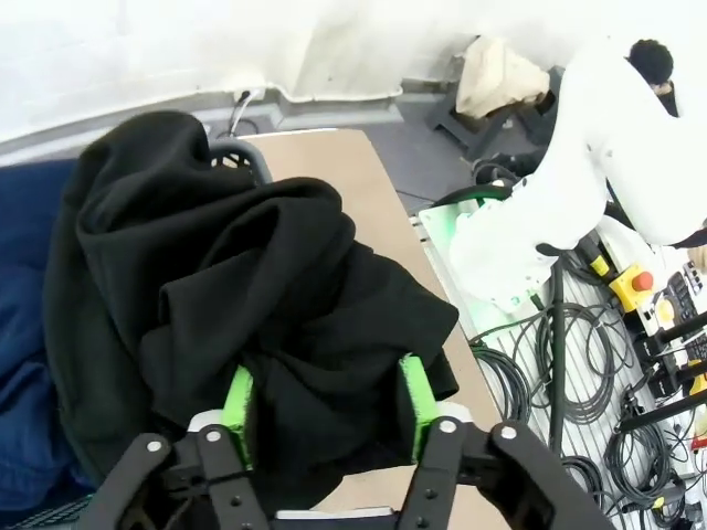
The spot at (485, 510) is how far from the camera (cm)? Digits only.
34.0
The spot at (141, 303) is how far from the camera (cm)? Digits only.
13.6
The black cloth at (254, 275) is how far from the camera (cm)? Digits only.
13.5
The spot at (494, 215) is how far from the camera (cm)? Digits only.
55.1
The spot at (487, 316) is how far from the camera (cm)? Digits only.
60.3
